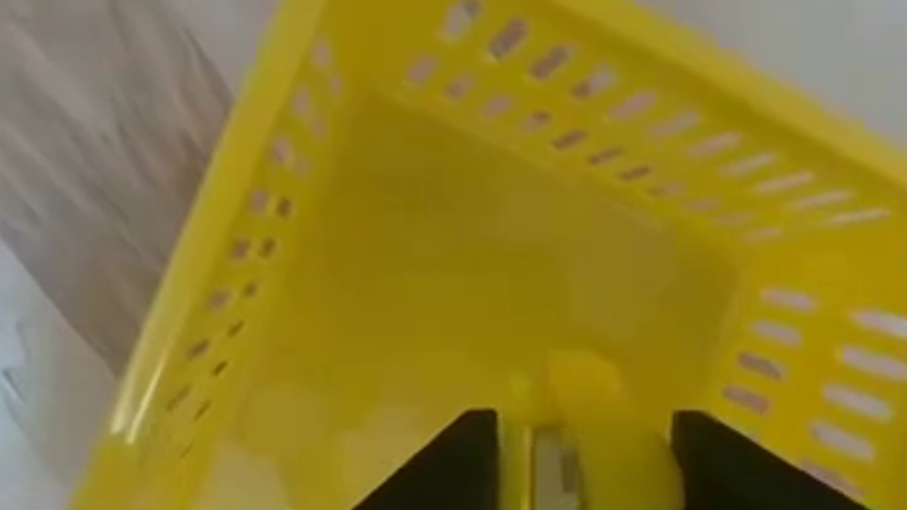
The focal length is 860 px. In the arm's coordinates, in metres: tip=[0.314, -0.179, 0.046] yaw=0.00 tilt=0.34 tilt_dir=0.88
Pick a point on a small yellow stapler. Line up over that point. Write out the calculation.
Small yellow stapler: at (582, 485)
Spot straight below the gripper: (591, 445)
Offset right in the image: about -0.006 m
Offset up in the image: about -0.001 m
Image right, in the arm's axes = (cos(yaw), sin(yaw)) = (cos(0.00), sin(0.00)) = (1.000, 0.000)
Image up, in the arm's axes = (-sin(yaw), cos(yaw)) = (0.000, 1.000)
Move = offset right * image right + offset up * image up = -0.006 * (1.000, 0.000) + (-0.001) * (0.000, 1.000) = (-0.006, -0.001) m
Target = tip + move = (0.314, -0.179) + (-0.006, -0.001) = (0.308, -0.180) m
Length of the move = sqrt((-0.006)^2 + (-0.001)^2) = 0.006 m
Lined up already (within 0.02 m)? 0.006 < 0.02, so yes
